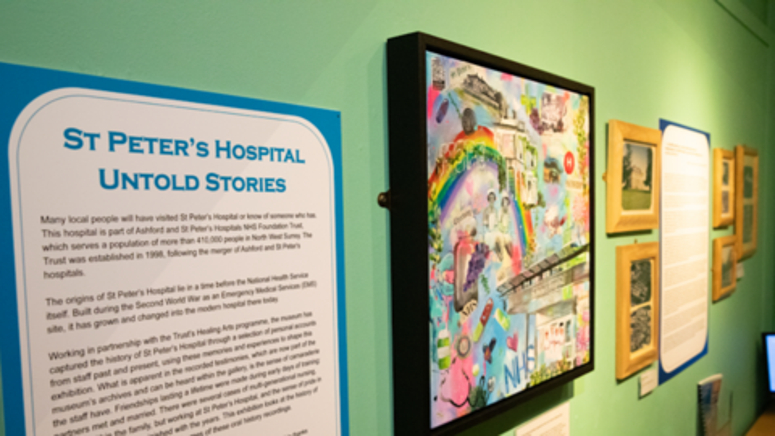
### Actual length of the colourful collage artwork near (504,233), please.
About 0.68 meters.

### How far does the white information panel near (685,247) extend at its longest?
About 0.82 meters.

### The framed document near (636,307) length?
About 0.39 meters.

